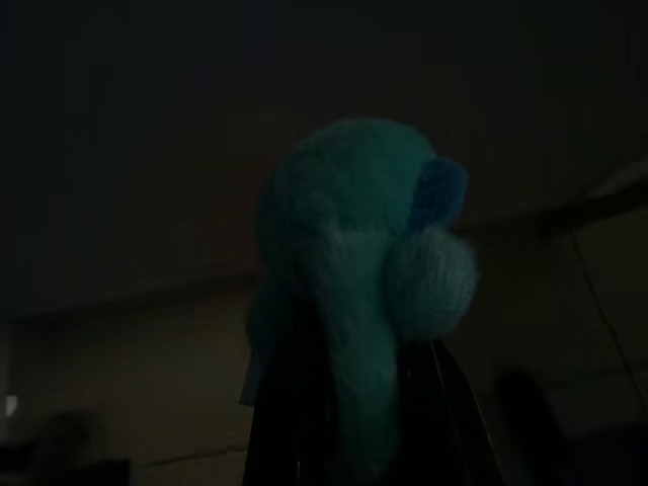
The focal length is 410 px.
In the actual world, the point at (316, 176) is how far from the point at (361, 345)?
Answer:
about 0.040 metres
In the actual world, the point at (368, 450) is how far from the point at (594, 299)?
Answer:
about 0.739 metres
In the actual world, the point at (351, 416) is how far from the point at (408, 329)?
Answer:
about 0.018 metres
